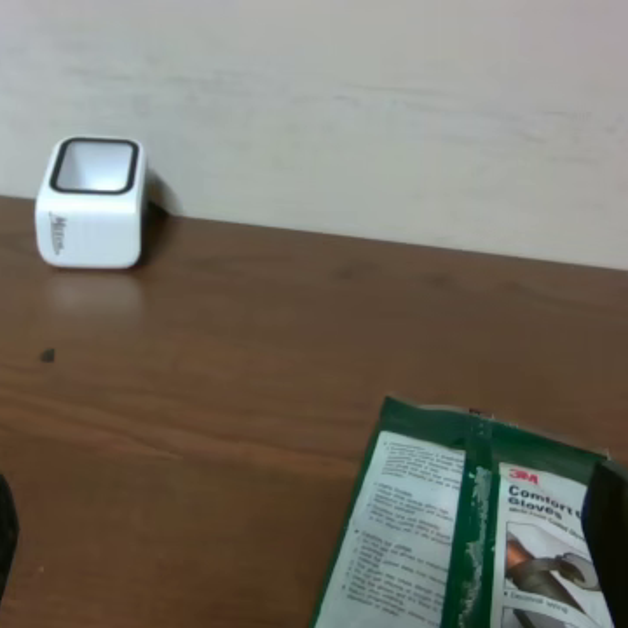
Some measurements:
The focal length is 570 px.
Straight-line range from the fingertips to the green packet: 206 millimetres.
